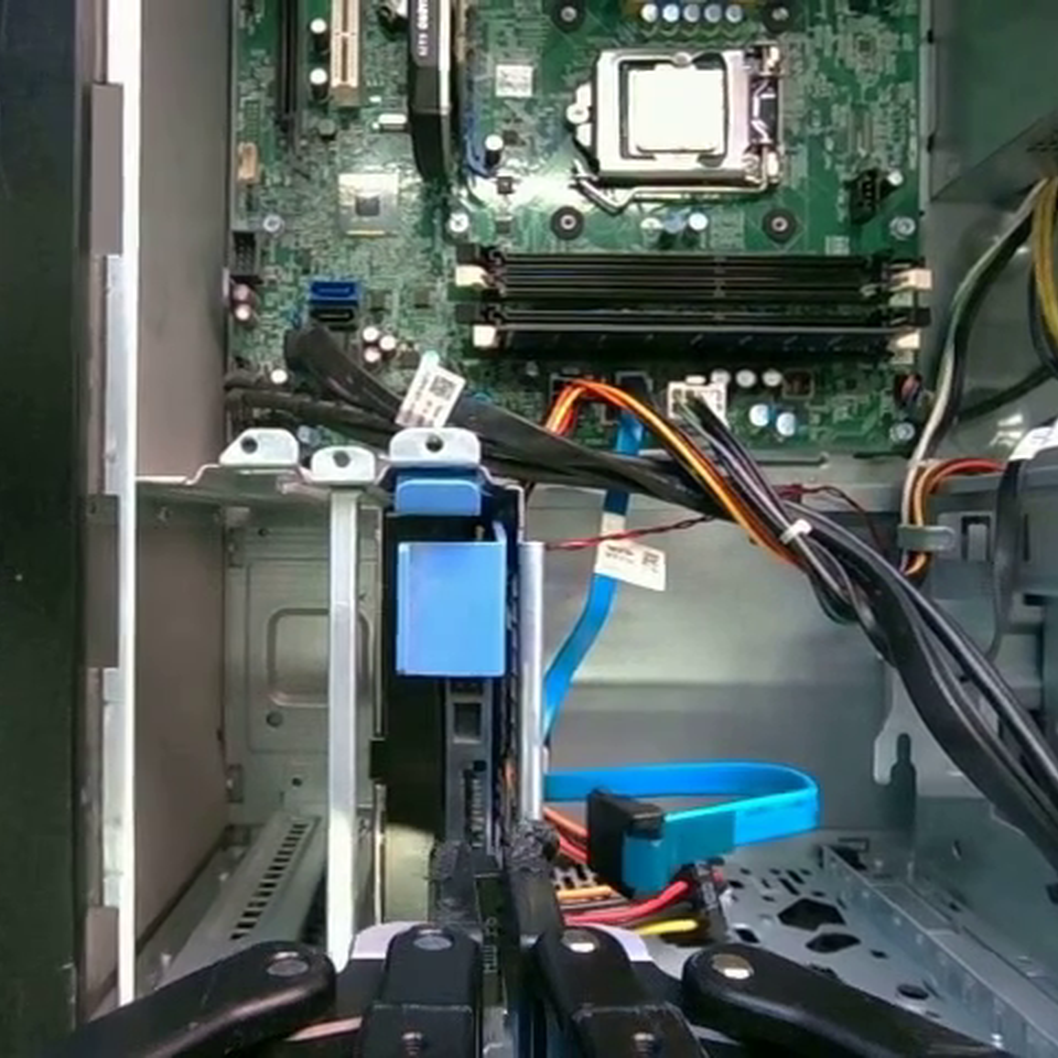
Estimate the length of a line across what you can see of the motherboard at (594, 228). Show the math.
True size ~ 24.2 cm
Opposite edges: (232, 228), (918, 228)
Size in pixels = 918 - 232 = 686 px
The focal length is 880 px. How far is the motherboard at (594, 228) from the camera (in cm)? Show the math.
Distance from the camera = focal length * true size / size in pixels = 880 * 24.2 / 686 = 31.0 cm
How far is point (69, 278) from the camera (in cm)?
15.4
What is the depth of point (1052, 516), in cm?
23.9
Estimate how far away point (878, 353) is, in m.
0.305
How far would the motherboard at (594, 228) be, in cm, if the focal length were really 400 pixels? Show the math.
Distance from the camera = focal length * true size / size in pixels = 400 * 24.2 / 686 = 14.1 cm
